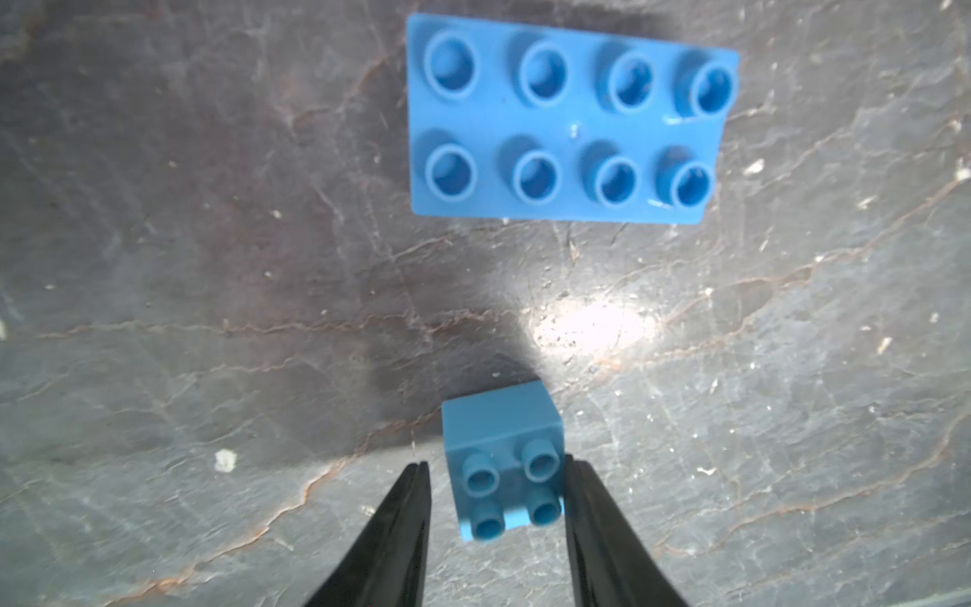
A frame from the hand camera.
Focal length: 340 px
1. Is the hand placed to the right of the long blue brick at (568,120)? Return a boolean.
false
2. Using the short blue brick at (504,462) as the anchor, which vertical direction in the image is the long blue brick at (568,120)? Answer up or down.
up
